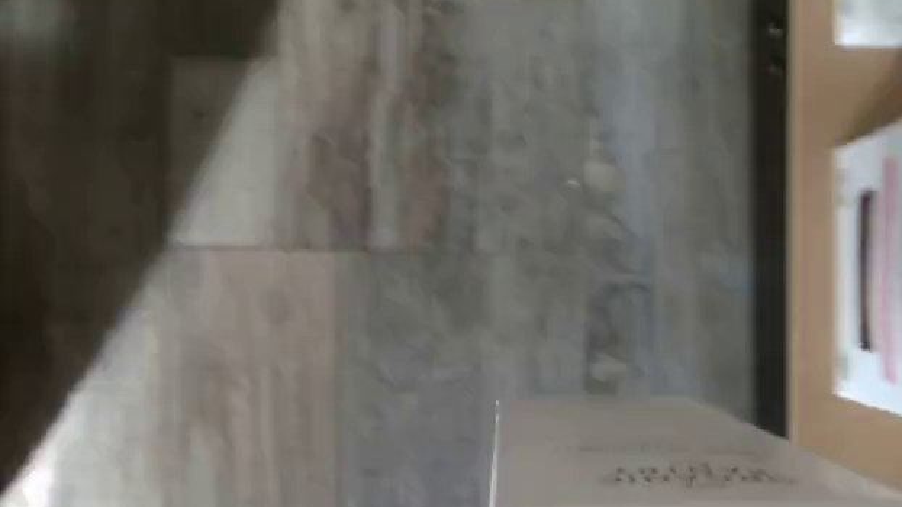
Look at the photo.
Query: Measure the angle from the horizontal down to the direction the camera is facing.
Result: about 87 degrees
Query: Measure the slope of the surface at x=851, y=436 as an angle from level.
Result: about 1 degree
